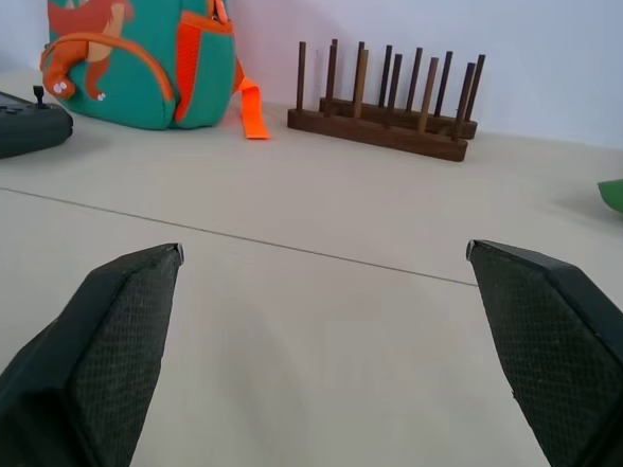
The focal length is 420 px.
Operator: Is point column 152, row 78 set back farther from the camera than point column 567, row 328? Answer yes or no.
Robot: Yes
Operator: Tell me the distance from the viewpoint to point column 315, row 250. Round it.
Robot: Approx. 26 cm
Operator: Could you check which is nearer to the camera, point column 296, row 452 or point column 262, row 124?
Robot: Point column 296, row 452
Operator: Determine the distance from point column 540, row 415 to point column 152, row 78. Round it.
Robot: Approx. 46 cm
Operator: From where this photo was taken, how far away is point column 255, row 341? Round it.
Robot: Approx. 18 cm
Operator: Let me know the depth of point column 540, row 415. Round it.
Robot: Approx. 7 cm
